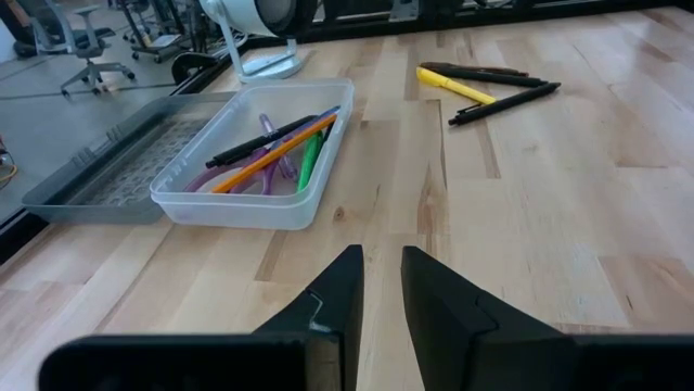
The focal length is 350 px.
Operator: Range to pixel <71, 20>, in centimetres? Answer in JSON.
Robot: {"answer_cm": 285.3}
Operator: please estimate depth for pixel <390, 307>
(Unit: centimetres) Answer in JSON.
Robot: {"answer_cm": 21.0}
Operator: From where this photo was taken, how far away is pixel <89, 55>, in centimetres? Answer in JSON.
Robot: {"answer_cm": 298.0}
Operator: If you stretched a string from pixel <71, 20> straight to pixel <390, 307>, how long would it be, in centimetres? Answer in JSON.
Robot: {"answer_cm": 382.9}
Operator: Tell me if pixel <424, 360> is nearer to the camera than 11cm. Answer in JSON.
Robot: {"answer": true}
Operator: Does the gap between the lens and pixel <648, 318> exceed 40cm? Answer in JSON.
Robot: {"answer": false}
